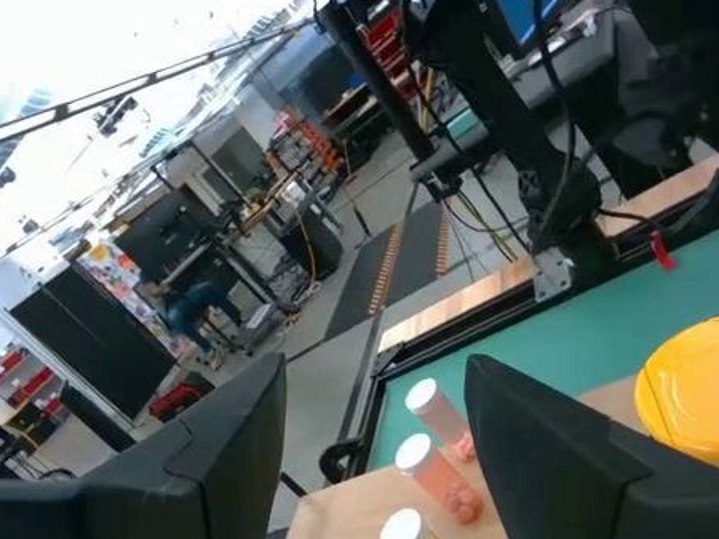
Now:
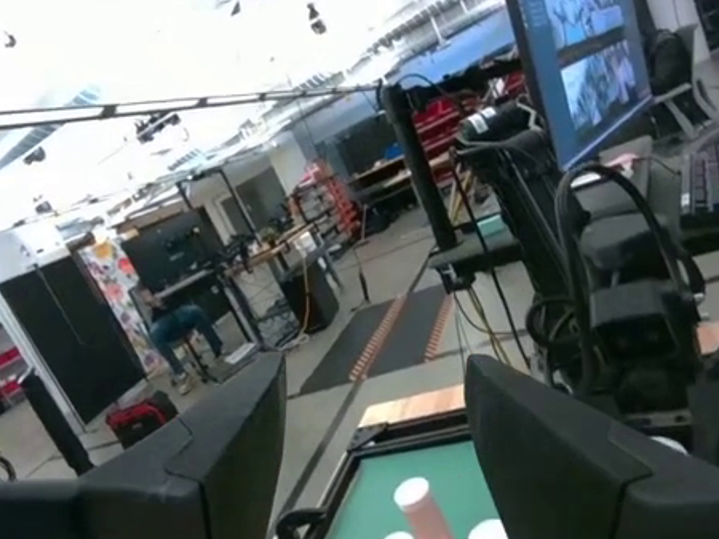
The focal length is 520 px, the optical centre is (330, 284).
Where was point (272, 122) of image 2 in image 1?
[229, 80]
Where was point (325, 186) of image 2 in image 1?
[299, 131]
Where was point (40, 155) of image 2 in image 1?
[10, 176]
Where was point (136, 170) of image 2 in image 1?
[109, 165]
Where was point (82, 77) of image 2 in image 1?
[25, 85]
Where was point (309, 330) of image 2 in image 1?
[319, 277]
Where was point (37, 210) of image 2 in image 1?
[25, 230]
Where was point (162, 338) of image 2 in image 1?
[183, 321]
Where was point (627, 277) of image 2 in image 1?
moved
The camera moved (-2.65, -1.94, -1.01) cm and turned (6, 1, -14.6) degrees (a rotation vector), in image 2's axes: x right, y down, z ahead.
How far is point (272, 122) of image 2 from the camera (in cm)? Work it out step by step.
In image 1: (229, 80)
Lens distortion: small
Corrected for the turn = (229, 80) rotated by (-6, -1, 14.6) degrees = (270, 121)
Disparity in x = 270 − 272 = -2 px, too small to triangulate
Estimated depth ≈ 531.4 cm
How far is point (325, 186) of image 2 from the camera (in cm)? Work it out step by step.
In image 1: (299, 131)
Lens distortion: small
Corrected for the turn = (299, 131) rotated by (-6, -1, 14.6) degrees = (323, 184)
Disparity in x = 323 − 325 = -2 px, too small to triangulate
Estimated depth ≈ 537.8 cm
